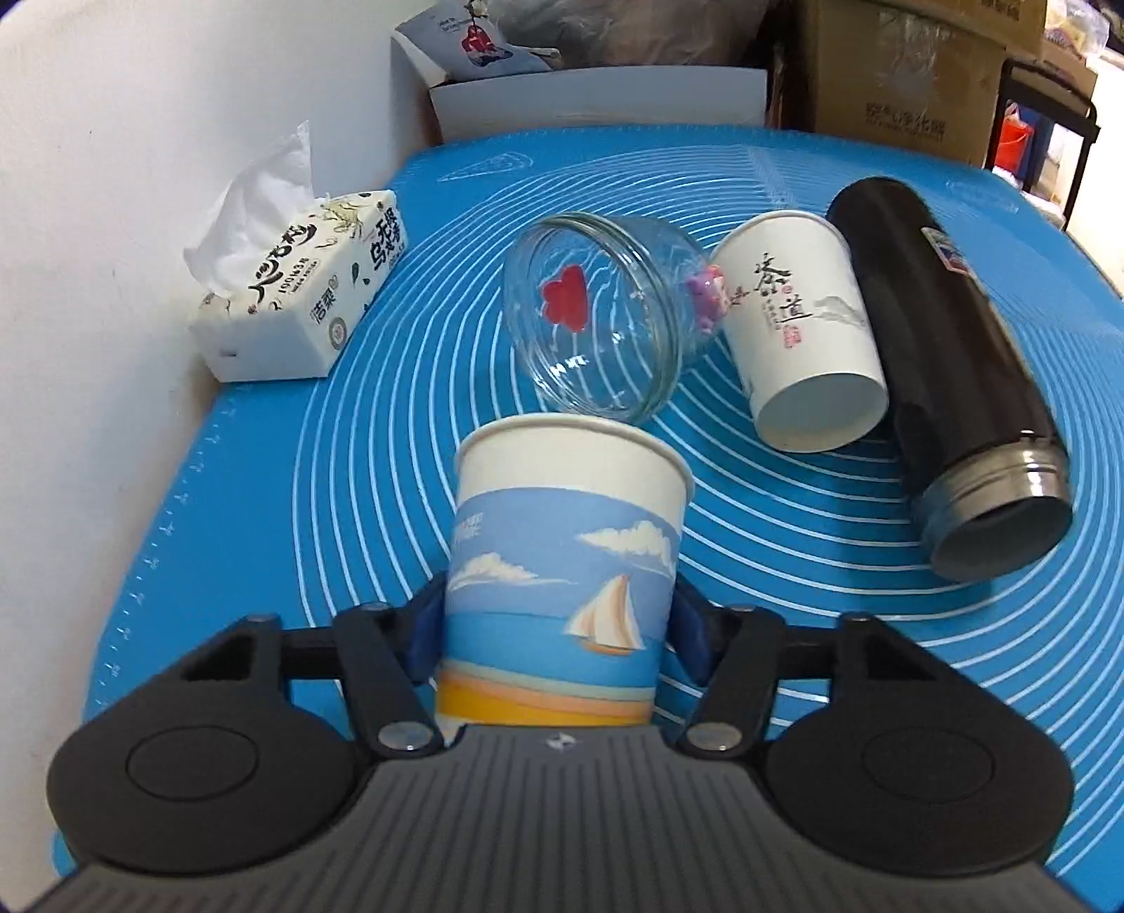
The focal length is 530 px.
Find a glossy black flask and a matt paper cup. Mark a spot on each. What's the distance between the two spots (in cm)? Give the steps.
Glossy black flask: pixel (963, 366), depth ≈ 13.3 cm
Matt paper cup: pixel (563, 598), depth ≈ 10.3 cm
Gap across the image ≈ 14.3 cm
Depth gap = 13.3 − 10.3 = 3.0 cm
Straight-line distance = √(gap across the image² + depth gap²) = √(14.3² + 3.0²) = 14.6 cm
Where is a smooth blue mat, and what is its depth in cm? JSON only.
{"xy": [773, 562], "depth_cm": 16.5}
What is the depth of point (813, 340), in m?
0.157
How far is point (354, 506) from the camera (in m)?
0.201
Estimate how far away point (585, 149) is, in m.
0.417
